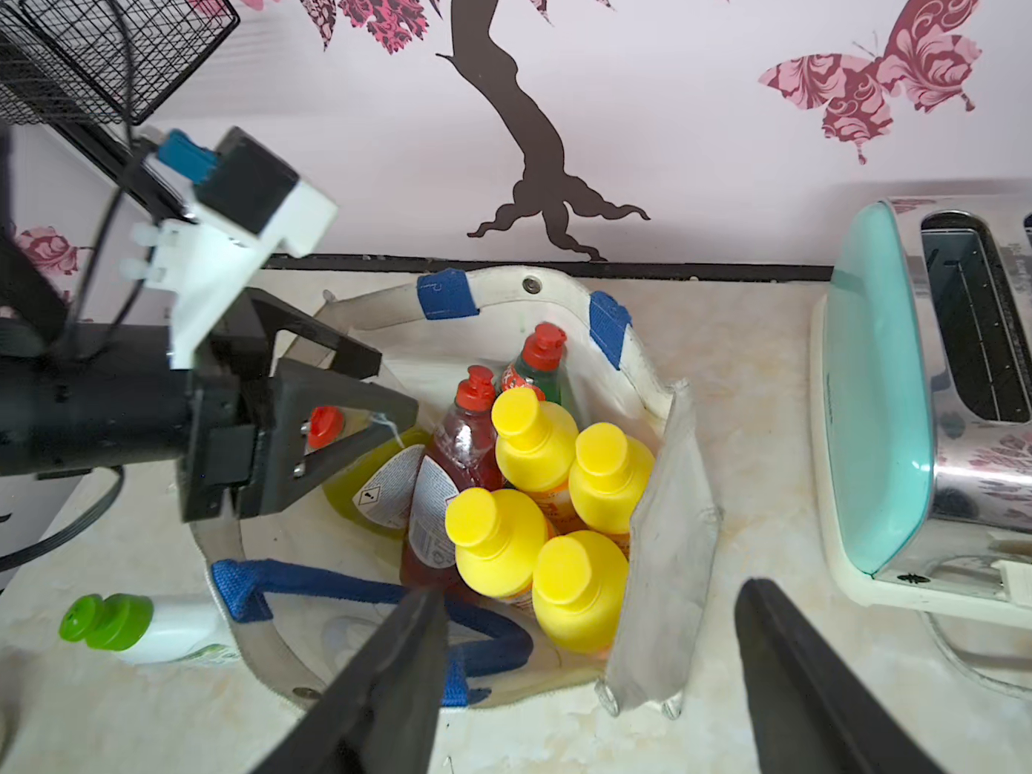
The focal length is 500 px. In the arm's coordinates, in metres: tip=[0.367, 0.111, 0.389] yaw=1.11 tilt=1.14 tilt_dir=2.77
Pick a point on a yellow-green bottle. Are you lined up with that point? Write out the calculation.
Yellow-green bottle: at (582, 568)
Spot straight below the gripper: (662, 695)
Gap right in the picture ≈ -0.032 m
Gap up in the picture ≈ 0.044 m
Picture right, in the arm's axes = (cos(yaw), sin(yaw)) = (cos(1.11), sin(1.11)) = (0.445, 0.896)
Picture up, in the arm's axes = (-sin(yaw), cos(yaw)) = (-0.896, 0.445)
Move = gap right × picture right + gap up × picture up = -0.032 × (0.445, 0.896) + 0.044 × (-0.896, 0.445) = (-0.054, -0.009) m
Target = tip + move = (0.367, 0.111) + (-0.054, -0.009) = (0.313, 0.102) m
Length of the move = √((-0.054)² + (-0.009)²) = 0.055 m
Lined up (within 0.02 m)? 0.055 ≥ 0.02, so no
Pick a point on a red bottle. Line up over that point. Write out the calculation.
Red bottle: at (458, 466)
Spot straight below the gripper: (662, 695)
Gap right in the picture ≈ -0.158 m
Gap up in the picture ≈ 0.149 m
Picture right, in the arm's axes = (cos(yaw), sin(yaw)) = (cos(1.11), sin(1.11)) = (0.445, 0.896)
Picture up, in the arm's axes = (-sin(yaw), cos(yaw)) = (-0.896, 0.445)
Move = gap right × picture right + gap up × picture up = -0.158 × (0.445, 0.896) + 0.149 × (-0.896, 0.445) = (-0.204, -0.075) m
Target = tip + move = (0.367, 0.111) + (-0.204, -0.075) = (0.163, 0.036) m
Length of the move = √((-0.204)² + (-0.075)²) = 0.217 m
Lined up already (within 0.02 m)? 0.217 ≥ 0.02, so no
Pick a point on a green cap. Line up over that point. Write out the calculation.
Green cap: at (107, 623)
Spot straight below the gripper: (662, 695)
Gap right in the picture ≈ -0.352 m
Gap up in the picture ≈ 0.039 m
Picture right, in the arm's axes = (cos(yaw), sin(yaw)) = (cos(1.11), sin(1.11)) = (0.445, 0.896)
Picture up, in the arm's axes = (-sin(yaw), cos(yaw)) = (-0.896, 0.445)
Move = gap right × picture right + gap up × picture up = -0.352 × (0.445, 0.896) + 0.039 × (-0.896, 0.445) = (-0.192, -0.298) m
Target = tip + move = (0.367, 0.111) + (-0.192, -0.298) = (0.175, -0.187) m
Length of the move = √((-0.192)² + (-0.298)²) = 0.354 m
Lined up already (within 0.02 m)? 0.354 ≥ 0.02, so no
